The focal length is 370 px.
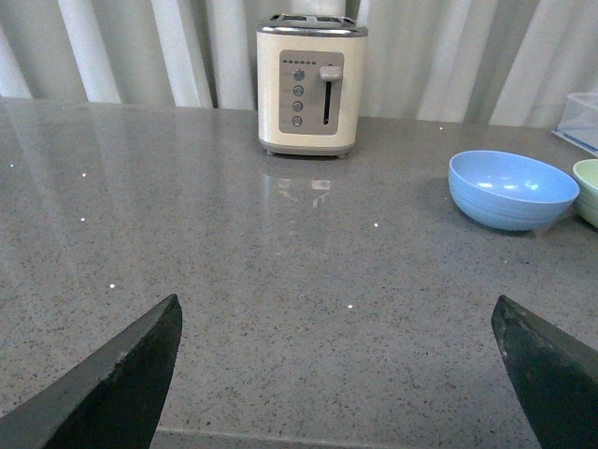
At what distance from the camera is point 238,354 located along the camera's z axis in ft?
0.870

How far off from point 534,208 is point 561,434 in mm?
341

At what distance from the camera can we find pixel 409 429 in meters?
0.223

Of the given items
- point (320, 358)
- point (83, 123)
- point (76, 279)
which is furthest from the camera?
point (83, 123)

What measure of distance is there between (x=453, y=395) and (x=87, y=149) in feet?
1.987

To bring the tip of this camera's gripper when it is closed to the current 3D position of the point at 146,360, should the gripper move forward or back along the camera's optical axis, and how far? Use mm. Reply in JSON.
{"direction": "back", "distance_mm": 22}

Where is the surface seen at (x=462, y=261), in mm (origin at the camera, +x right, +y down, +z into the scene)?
(162, 31, 368)

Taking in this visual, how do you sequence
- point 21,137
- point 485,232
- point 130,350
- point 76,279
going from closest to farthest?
point 130,350, point 76,279, point 485,232, point 21,137

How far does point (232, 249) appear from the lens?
1.225ft

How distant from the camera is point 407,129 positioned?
73.3 centimetres

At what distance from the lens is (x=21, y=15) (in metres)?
0.723

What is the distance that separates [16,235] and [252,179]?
0.275 metres

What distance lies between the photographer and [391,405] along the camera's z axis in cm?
23.6

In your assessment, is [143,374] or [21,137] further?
[21,137]

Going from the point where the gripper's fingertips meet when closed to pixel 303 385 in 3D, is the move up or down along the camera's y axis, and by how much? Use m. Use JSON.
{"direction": "down", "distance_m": 0.081}

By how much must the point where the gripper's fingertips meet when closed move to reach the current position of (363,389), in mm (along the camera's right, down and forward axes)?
(34, 84, 143)

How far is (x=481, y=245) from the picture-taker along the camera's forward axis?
1.290 ft

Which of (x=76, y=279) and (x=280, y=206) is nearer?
(x=76, y=279)

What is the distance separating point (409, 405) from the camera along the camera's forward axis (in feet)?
0.775

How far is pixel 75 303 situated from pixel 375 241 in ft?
0.926

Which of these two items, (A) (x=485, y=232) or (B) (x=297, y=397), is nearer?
(B) (x=297, y=397)

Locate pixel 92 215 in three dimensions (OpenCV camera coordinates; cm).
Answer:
(-23.2, -1.6, 41.9)

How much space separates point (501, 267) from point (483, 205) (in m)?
0.066

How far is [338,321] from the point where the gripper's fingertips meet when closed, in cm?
20.2

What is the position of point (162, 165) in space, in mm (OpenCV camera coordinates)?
(-200, -95, 545)

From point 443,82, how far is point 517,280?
1.724 feet

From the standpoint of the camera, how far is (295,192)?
485 millimetres
